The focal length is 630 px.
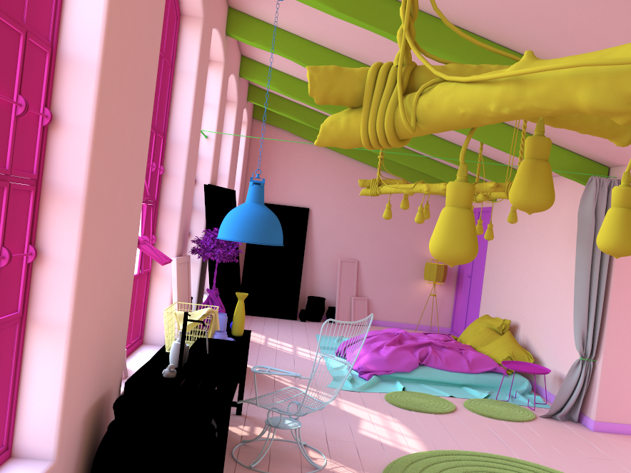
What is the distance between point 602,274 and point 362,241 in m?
6.27

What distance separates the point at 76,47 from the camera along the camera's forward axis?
282cm

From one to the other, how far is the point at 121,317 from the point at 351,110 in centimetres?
268

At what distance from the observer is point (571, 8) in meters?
3.99

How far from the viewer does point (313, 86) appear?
143 centimetres

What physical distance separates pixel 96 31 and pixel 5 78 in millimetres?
559

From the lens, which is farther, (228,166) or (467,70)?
(228,166)

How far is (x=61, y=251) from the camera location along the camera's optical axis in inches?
112

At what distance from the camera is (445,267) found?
40.6 feet

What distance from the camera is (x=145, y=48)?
11.7 feet

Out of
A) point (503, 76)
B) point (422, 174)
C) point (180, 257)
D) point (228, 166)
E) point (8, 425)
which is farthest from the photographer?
point (422, 174)

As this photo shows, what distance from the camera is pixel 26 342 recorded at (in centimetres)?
284

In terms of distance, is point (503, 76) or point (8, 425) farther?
point (8, 425)

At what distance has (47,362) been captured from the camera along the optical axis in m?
2.85

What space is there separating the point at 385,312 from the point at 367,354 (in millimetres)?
4477

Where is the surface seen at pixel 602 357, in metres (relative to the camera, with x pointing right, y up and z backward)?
(3.14, -1.33, -6.84)

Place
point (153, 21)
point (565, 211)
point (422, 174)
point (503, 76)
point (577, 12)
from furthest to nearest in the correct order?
1. point (422, 174)
2. point (565, 211)
3. point (577, 12)
4. point (153, 21)
5. point (503, 76)

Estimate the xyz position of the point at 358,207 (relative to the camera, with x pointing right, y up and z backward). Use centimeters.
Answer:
(87, 59, -1271)

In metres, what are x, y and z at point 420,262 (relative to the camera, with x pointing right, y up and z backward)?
(2.14, -0.52, -12.80)

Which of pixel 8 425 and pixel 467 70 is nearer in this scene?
pixel 467 70

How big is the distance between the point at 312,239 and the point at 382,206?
1559 millimetres

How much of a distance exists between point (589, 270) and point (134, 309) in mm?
4815

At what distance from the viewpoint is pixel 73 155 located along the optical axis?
2.83 meters
